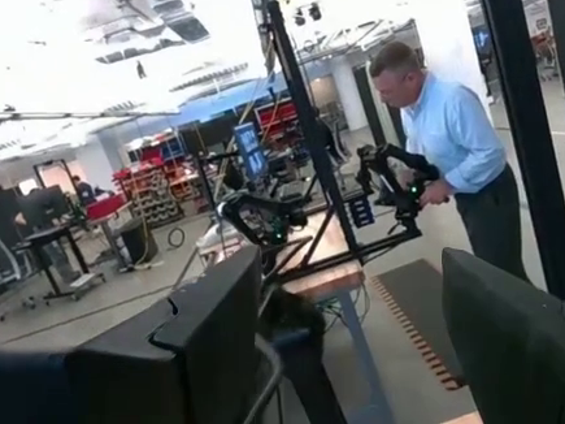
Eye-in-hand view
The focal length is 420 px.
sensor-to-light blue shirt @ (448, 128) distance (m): 1.7
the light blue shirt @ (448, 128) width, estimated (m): 0.3
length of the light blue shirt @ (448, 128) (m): 0.4
